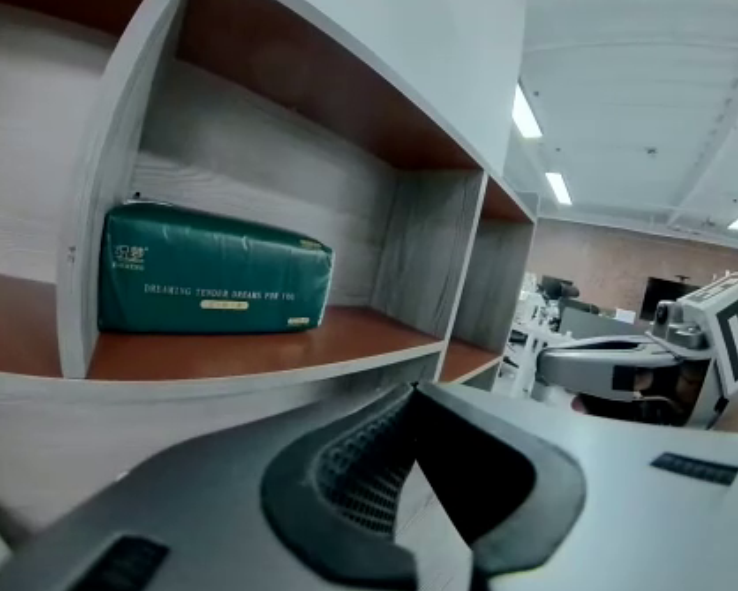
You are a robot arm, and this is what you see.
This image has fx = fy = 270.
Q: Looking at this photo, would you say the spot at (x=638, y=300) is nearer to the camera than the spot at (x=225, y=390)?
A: No.
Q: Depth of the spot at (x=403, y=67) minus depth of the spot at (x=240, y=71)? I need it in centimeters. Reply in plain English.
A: How much farther the spot at (x=403, y=67) is than the spot at (x=240, y=71) from the camera: 11.3cm.
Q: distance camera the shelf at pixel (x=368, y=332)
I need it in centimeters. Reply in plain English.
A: In camera coordinates, the shelf at pixel (x=368, y=332) has a depth of 27.5cm.
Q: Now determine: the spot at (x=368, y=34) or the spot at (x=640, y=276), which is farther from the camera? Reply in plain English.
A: Of the pair the spot at (x=368, y=34) and the spot at (x=640, y=276), the one farther out is the spot at (x=640, y=276).
